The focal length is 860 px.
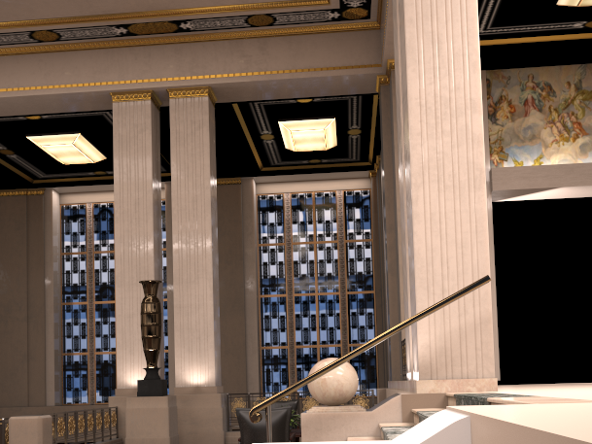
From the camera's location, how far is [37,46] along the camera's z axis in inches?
612

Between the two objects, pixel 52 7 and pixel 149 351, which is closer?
pixel 149 351

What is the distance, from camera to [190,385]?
1449cm

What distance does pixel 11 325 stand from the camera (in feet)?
71.2

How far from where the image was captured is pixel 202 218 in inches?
591

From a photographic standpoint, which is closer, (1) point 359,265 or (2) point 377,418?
(2) point 377,418

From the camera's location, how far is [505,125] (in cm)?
1502

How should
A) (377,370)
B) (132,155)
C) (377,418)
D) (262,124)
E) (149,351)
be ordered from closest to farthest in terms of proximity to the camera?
(377,418) → (149,351) → (132,155) → (262,124) → (377,370)

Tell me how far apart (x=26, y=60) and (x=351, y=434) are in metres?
10.6

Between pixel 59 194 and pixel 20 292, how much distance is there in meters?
2.87

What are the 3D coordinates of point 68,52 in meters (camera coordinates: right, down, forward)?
(-4.06, -2.99, 15.55)

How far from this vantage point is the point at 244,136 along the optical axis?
61.1ft

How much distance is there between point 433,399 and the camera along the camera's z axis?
7.89 m

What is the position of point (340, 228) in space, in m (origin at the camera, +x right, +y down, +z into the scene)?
(1.14, 0.19, 22.27)

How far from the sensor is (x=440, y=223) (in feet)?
27.0

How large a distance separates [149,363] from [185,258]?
231cm

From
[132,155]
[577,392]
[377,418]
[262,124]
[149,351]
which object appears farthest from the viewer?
[262,124]

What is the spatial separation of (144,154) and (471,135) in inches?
322

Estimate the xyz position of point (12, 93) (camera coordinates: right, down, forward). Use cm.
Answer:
(-508, -228, 1548)

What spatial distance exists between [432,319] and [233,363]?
13.6 m

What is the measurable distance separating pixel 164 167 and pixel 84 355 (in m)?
5.40

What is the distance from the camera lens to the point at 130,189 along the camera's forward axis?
15.2 metres

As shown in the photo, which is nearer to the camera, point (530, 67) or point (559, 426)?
point (559, 426)
